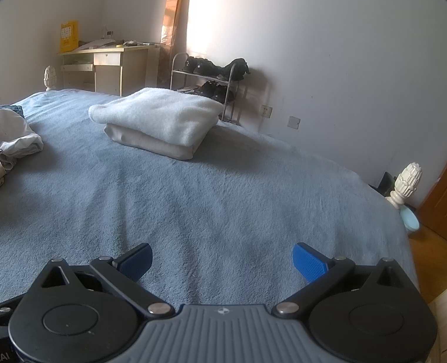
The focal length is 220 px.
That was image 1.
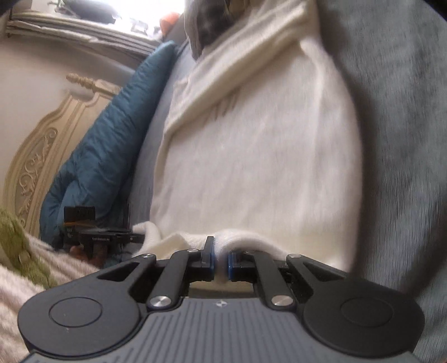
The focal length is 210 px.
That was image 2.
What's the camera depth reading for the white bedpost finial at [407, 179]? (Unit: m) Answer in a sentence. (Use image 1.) The depth is 0.445 meters.
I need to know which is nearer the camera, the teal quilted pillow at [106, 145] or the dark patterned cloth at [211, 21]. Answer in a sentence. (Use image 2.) The dark patterned cloth is the nearer one.
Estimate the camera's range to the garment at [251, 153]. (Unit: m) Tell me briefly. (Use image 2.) Looks like 0.217 meters.
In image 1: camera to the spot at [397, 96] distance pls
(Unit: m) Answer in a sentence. Its depth is about 1.101 meters.
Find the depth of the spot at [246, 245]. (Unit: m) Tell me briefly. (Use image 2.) Close to 0.106 meters.
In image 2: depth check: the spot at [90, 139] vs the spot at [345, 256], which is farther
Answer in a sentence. I think the spot at [90, 139].
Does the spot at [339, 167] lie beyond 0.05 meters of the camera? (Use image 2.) yes
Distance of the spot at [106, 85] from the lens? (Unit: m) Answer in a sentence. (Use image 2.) The depth is 1.407 meters.
